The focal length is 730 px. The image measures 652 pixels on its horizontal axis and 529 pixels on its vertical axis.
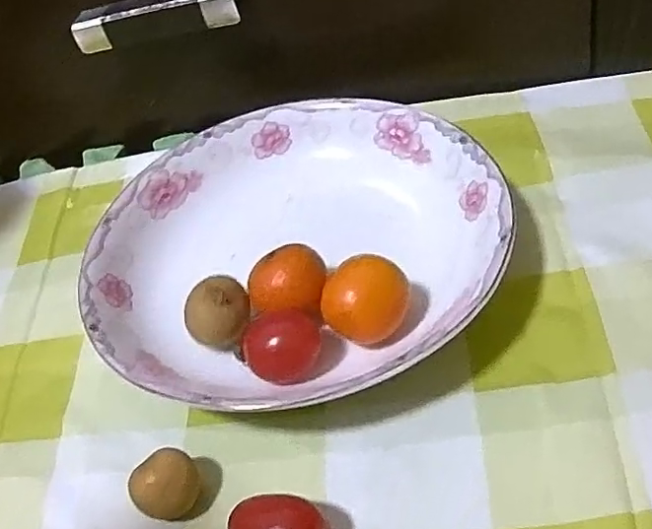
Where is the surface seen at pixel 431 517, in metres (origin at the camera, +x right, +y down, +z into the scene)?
(0.036, 0.084, 0.233)

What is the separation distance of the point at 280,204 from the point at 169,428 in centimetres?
12.4

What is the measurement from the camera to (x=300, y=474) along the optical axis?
0.835ft

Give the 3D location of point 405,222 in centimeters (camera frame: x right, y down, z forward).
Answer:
(3.5, -1.9, 32.6)

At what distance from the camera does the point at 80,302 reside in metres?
0.290

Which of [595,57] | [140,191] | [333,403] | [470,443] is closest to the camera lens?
[470,443]

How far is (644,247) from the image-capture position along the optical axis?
0.298 metres

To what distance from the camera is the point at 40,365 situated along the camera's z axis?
1.035ft

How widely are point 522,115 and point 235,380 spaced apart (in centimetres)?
20.8

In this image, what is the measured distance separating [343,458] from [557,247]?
0.132 metres

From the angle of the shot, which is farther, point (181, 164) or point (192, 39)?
point (192, 39)

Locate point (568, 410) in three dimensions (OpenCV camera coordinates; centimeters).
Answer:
(8.8, 5.1, 25.2)

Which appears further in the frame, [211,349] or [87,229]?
[87,229]

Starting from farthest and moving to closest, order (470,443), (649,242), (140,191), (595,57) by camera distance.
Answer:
(595,57) > (140,191) > (649,242) > (470,443)

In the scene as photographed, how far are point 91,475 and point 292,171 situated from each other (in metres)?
0.174

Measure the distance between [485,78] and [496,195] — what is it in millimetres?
124

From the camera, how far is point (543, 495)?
0.231 m

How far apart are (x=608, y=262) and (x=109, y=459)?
0.723 ft

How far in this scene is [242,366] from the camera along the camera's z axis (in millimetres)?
283

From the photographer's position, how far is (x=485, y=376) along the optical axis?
0.270 metres

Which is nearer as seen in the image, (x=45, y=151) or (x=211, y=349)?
(x=211, y=349)

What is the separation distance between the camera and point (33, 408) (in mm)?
298

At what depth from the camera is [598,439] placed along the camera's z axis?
0.241 meters
